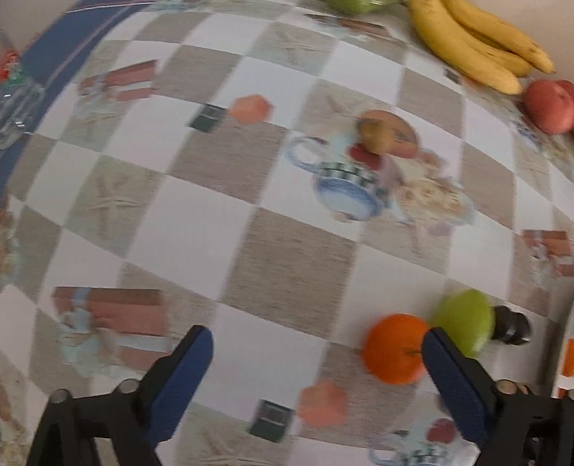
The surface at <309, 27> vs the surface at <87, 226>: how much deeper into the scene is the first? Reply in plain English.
6 centimetres, approximately.
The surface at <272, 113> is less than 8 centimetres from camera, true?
No.
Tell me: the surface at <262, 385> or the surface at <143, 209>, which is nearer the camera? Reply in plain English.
The closer one is the surface at <262, 385>.
